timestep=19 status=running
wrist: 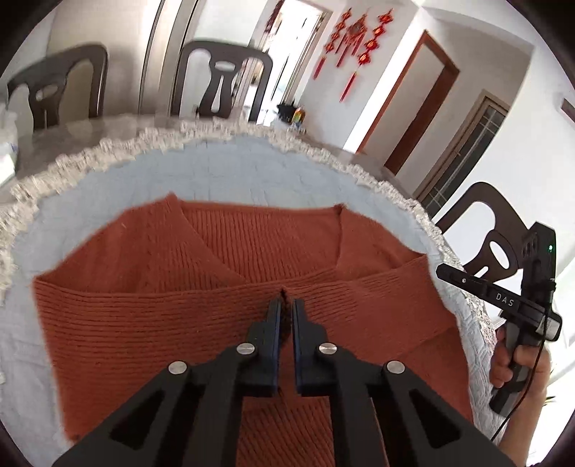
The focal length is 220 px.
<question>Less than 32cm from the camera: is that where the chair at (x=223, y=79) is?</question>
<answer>no</answer>
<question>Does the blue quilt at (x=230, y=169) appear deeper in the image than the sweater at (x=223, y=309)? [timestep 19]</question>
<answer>yes</answer>
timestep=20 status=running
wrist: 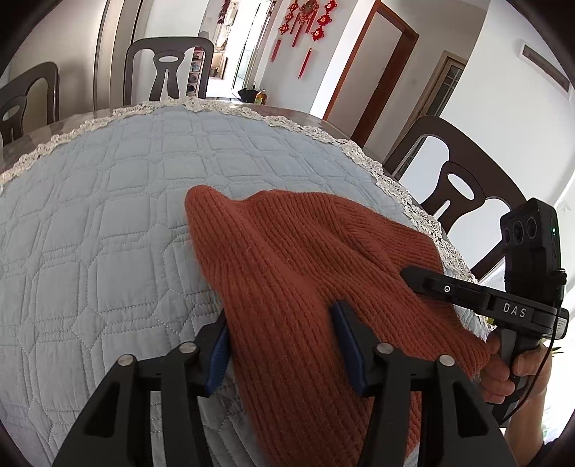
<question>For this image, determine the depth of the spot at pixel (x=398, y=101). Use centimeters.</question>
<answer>The picture puts the spot at pixel (x=398, y=101) at a depth of 207.8cm.</answer>
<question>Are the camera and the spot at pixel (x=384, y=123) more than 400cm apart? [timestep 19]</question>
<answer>no</answer>
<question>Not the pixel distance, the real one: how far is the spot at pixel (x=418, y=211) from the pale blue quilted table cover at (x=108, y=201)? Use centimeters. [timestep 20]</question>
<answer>Going straight from the spot at pixel (x=418, y=211) to the pale blue quilted table cover at (x=108, y=201) covers 42.9cm.</answer>
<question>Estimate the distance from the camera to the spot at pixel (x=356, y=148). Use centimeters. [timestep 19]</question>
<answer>From the lens, the spot at pixel (x=356, y=148) is about 217.0cm away.</answer>
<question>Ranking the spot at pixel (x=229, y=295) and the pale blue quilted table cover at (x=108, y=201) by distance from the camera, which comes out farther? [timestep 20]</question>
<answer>Between the spot at pixel (x=229, y=295) and the pale blue quilted table cover at (x=108, y=201), the object deeper in the scene is the pale blue quilted table cover at (x=108, y=201).</answer>
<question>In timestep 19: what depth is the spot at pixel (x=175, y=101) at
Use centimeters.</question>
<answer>The distance between the lens and the spot at pixel (x=175, y=101) is 66.5cm.</answer>
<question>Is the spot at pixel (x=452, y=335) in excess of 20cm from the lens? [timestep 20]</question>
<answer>no</answer>
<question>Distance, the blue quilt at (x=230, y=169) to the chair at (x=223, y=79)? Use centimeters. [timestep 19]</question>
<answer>Straight-line distance, the blue quilt at (x=230, y=169) to the chair at (x=223, y=79): 75.8cm.</answer>
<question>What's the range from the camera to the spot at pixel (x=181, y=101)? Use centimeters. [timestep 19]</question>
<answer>As far as I can tell, the spot at pixel (x=181, y=101) is 68.5cm from the camera.</answer>
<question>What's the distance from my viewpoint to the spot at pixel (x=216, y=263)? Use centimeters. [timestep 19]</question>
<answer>Seen from the camera, the spot at pixel (x=216, y=263) lies at a depth of 15.6cm.</answer>
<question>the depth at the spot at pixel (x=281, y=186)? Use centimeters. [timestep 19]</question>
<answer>The distance between the camera and the spot at pixel (x=281, y=186) comes out to 26.7cm.</answer>
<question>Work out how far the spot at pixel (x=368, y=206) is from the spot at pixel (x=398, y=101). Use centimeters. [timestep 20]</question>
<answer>From the spot at pixel (x=368, y=206) to the spot at pixel (x=398, y=101) it is 285.4cm.</answer>
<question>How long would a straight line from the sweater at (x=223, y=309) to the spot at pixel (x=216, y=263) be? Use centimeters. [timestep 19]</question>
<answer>Taking depth into account, the sweater at (x=223, y=309) and the spot at pixel (x=216, y=263) are 3.7cm apart.</answer>
